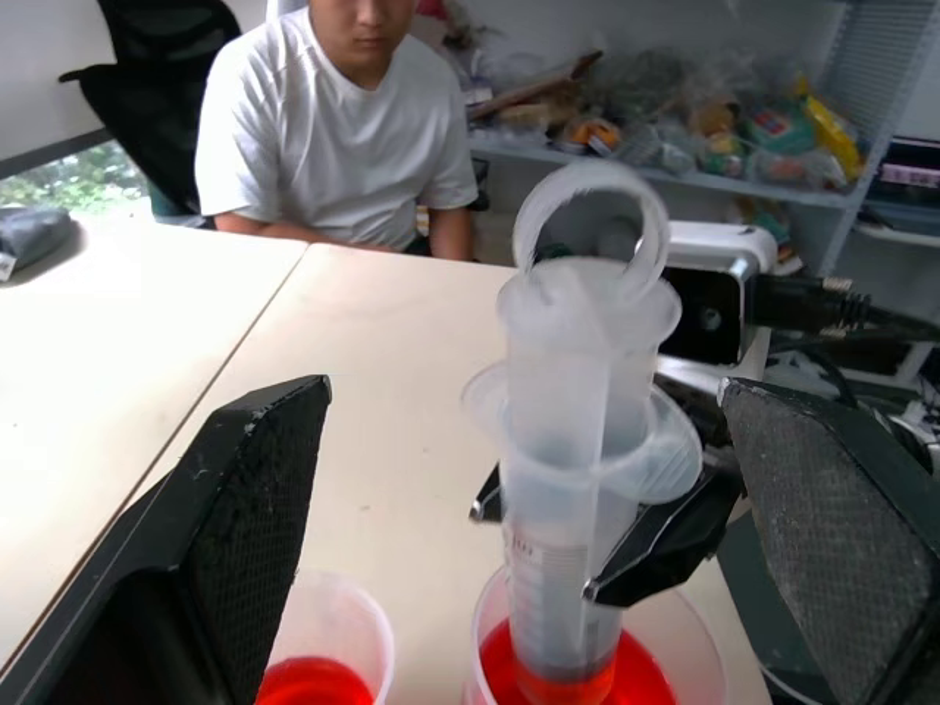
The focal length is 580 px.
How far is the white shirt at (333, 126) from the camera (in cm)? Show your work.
Real size ≈ 46.9 cm
Opposite edges: (205, 102), (469, 153)
Size in pixels = √((469 - 205)² + (153 - 102)²) = 269 px
Distance from the camera = focal length · real size / size in pixels = 580 · 46.9 / 269 = 101.1 cm
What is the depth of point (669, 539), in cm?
14.4
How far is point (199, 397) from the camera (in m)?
0.45
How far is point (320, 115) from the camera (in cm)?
91.2
